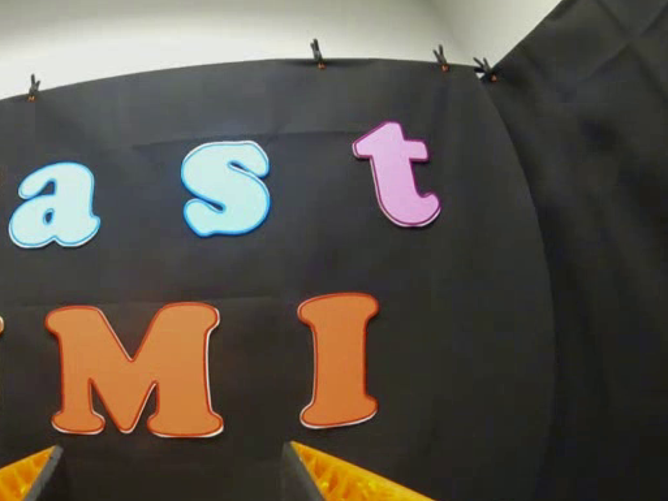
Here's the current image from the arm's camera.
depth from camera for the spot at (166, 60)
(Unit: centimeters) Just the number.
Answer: 136.1
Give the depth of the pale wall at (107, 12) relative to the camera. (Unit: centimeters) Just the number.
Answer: 138.0
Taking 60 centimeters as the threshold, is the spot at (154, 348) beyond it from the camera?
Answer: yes
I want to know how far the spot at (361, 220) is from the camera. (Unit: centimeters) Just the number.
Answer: 92.4
